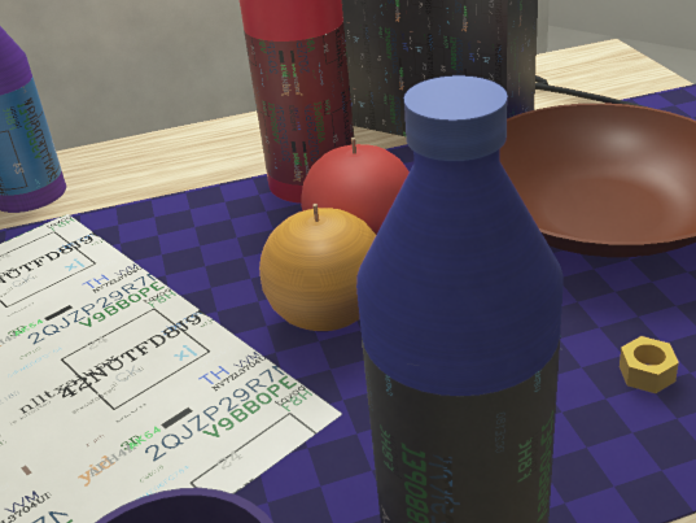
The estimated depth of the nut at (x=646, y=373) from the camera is 430 millimetres.
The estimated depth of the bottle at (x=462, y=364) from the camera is 261 millimetres.
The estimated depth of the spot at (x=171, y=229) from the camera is 606 millimetres.
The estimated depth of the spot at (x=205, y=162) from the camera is 686 millimetres.
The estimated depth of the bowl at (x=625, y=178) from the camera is 601 millimetres.
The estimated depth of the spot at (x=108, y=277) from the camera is 564 millimetres.
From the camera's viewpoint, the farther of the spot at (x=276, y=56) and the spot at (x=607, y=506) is the spot at (x=276, y=56).
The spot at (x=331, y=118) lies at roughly 586 millimetres from the camera.
